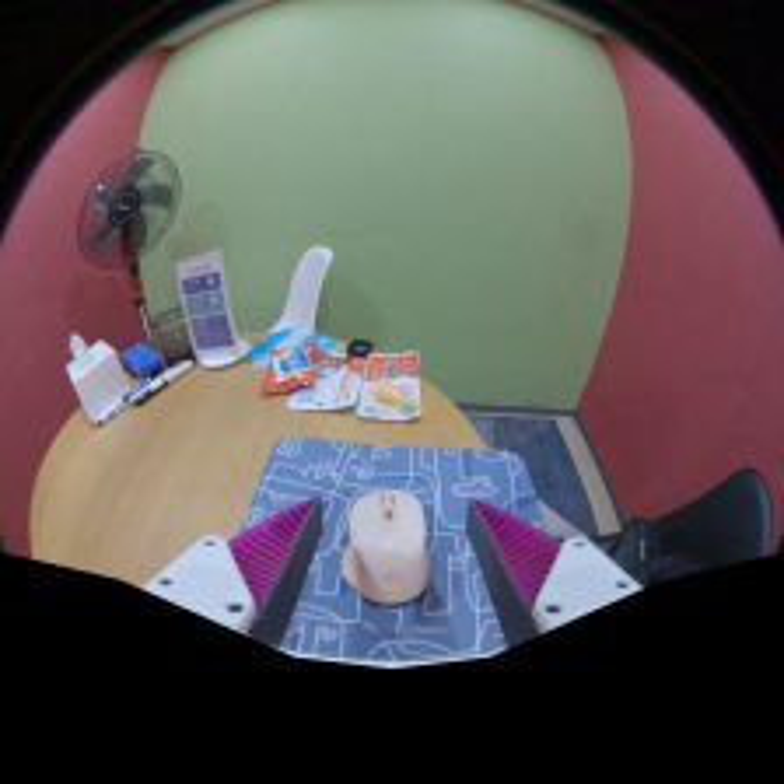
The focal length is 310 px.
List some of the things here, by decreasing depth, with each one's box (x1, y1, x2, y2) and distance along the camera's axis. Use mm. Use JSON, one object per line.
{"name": "white chair", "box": [270, 245, 332, 332], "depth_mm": 919}
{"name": "black round object", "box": [346, 340, 374, 357], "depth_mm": 519}
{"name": "snack packet", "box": [287, 354, 364, 410], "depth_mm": 452}
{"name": "marker pen", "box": [158, 360, 192, 382], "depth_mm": 448}
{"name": "mesh pen holder", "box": [154, 304, 192, 368], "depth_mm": 444}
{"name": "snack packet", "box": [357, 350, 424, 420], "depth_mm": 443}
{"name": "snack packet", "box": [259, 343, 318, 396], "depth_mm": 438}
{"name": "blue box", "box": [122, 343, 161, 378], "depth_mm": 429}
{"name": "beige computer mouse", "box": [343, 490, 430, 606], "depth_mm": 209}
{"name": "blue patterned mat", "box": [242, 438, 542, 665], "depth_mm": 194}

